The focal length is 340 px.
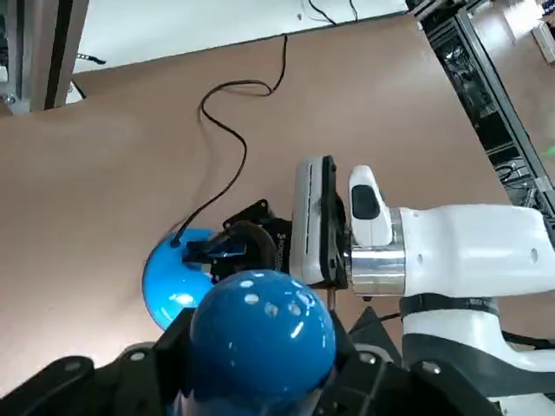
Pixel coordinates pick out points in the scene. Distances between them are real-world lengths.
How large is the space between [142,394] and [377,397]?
58mm

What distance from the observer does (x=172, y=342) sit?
0.383 feet

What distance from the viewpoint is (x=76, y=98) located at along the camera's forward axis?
0.402 meters

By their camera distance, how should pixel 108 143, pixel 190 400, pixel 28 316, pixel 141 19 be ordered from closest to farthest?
pixel 190 400 → pixel 28 316 → pixel 108 143 → pixel 141 19

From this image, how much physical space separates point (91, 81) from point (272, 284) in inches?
16.90

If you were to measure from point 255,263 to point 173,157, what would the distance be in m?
0.211

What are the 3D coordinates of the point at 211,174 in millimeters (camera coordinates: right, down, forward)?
(-99, -56, 490)

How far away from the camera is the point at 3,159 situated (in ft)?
1.128

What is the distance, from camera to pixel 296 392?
10.6 centimetres

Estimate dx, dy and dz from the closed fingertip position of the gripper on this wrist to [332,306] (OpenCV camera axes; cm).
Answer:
(6.4, 4.8, 19.8)

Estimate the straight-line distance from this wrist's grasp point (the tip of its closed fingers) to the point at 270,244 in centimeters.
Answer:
13.8

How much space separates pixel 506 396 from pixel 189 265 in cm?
35.3

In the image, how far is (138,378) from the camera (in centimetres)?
9.0

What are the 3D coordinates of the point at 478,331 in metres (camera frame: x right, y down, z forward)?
(0.187, 0.112, 0.313)

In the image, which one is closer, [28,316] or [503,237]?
[503,237]

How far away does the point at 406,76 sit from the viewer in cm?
98.6

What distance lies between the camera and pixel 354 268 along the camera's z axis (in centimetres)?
30.6

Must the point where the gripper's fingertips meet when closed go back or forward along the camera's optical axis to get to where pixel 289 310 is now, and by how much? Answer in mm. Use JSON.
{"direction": "back", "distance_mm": 46}

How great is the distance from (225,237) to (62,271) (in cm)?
17.4

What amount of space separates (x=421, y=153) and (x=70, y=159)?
81.6 centimetres

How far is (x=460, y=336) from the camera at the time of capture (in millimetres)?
314

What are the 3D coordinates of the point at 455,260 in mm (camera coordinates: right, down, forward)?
(149, 40, 282)

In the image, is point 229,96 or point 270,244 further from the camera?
point 229,96

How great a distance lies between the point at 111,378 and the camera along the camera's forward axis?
9.6 centimetres

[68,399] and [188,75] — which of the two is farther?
[188,75]

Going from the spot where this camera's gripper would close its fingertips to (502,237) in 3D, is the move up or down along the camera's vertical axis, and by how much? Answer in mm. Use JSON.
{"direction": "up", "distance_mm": 31}

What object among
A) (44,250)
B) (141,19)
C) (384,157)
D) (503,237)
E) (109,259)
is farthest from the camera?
(384,157)
